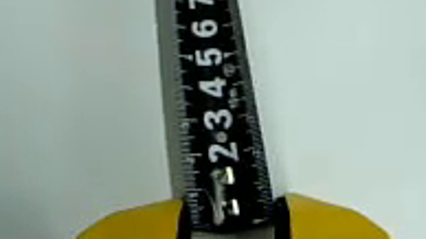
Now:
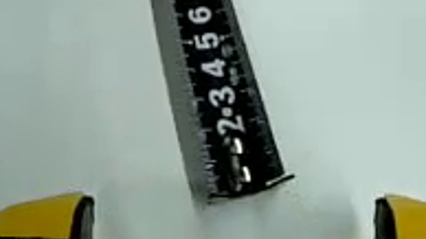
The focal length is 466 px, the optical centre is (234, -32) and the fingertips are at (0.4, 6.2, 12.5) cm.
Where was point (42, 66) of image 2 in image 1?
[43, 76]
